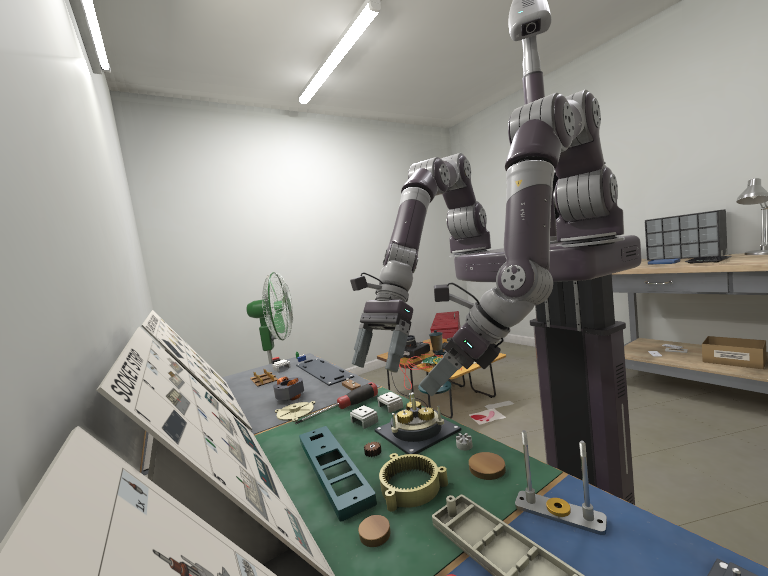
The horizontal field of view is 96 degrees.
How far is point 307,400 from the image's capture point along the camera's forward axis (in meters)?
0.86

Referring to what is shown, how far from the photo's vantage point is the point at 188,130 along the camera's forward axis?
8.894 feet

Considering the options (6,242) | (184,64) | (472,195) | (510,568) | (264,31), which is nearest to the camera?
(6,242)

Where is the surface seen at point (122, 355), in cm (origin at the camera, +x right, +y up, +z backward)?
(-27.7, -7.2, -36.5)

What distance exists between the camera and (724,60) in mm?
2188

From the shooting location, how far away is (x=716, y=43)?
7.235 feet

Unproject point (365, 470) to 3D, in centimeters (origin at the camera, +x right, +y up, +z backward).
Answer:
(-2.9, -28.8, -54.3)

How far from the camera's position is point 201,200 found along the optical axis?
276.4 centimetres

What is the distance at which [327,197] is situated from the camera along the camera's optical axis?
10.982ft

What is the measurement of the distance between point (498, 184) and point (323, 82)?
81.09 inches

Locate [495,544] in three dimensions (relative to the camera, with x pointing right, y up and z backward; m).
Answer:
(0.122, -0.280, -0.375)

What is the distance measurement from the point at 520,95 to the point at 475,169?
2.755 feet

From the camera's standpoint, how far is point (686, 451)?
1737 mm

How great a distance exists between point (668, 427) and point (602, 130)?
2.27 metres

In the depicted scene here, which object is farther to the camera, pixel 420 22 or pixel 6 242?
pixel 420 22

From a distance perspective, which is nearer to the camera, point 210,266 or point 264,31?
point 264,31

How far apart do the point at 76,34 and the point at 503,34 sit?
2455mm

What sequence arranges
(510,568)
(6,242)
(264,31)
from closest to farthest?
1. (6,242)
2. (510,568)
3. (264,31)

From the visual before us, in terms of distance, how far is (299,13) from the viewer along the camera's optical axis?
1.95 m

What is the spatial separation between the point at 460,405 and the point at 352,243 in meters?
1.85

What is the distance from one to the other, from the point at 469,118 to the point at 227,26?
8.948 feet

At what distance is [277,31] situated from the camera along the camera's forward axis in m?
2.08

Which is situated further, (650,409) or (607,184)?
(650,409)
